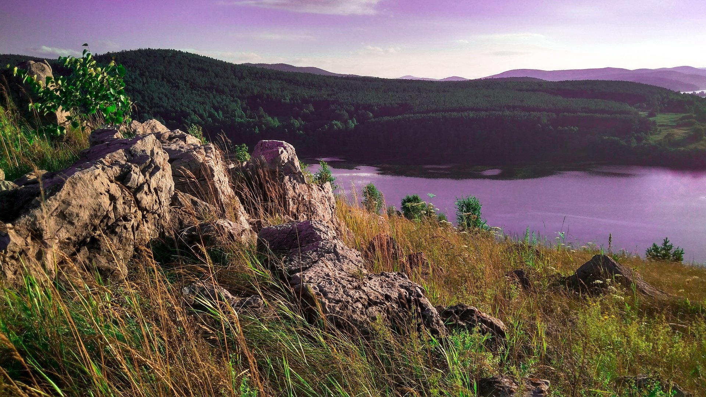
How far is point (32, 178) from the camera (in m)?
3.89
